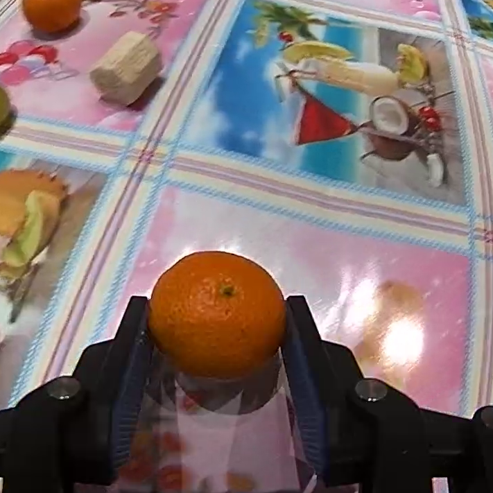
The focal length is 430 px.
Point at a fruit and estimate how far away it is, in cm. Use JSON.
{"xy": [217, 307], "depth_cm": 10.0}
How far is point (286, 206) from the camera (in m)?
0.163
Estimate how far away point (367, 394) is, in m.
0.074
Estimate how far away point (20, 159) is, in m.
0.179
